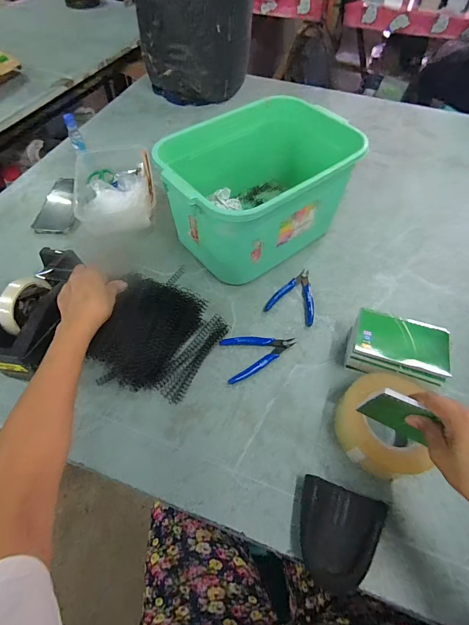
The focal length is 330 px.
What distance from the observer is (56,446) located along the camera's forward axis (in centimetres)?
33.6

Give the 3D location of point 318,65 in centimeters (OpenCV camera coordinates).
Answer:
(44.9, -132.4, 175.5)

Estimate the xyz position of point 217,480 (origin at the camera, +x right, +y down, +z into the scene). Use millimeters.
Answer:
(-23, 227, 443)

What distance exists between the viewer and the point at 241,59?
97.2cm

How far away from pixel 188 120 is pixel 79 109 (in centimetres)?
112.1

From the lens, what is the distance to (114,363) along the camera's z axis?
0.517 metres

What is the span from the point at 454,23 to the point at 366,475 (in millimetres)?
2211

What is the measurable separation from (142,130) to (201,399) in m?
0.811

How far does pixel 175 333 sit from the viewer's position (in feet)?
1.808

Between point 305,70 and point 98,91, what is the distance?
142.0cm

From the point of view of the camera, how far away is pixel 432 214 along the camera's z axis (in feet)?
2.401

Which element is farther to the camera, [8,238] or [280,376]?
[8,238]

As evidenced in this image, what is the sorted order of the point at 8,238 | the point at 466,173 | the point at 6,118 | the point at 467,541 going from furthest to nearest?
the point at 6,118
the point at 466,173
the point at 8,238
the point at 467,541

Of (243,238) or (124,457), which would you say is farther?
(243,238)

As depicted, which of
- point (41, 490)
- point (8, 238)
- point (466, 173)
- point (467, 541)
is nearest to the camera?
point (41, 490)

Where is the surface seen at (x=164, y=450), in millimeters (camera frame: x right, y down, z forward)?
(-99, 195, 464)

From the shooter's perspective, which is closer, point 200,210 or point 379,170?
point 200,210

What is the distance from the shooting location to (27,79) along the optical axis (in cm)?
141.9

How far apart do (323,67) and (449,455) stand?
2.075m

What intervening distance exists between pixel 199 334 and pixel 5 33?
6.810 feet

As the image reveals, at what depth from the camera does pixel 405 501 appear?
434 millimetres

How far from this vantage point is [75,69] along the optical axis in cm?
164.3

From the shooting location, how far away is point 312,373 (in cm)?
52.6
